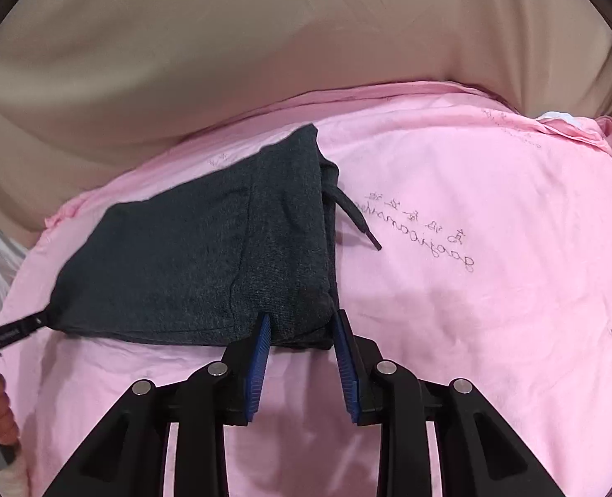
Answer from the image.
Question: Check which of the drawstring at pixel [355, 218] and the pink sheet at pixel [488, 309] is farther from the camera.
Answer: The drawstring

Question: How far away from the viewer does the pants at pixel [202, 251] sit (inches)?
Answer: 6.7 in

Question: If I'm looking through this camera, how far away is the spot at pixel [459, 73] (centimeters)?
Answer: 23.8 cm

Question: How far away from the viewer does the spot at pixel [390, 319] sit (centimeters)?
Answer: 14.0 cm

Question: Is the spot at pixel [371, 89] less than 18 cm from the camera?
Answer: No

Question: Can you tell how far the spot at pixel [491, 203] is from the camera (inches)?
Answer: 6.7 in

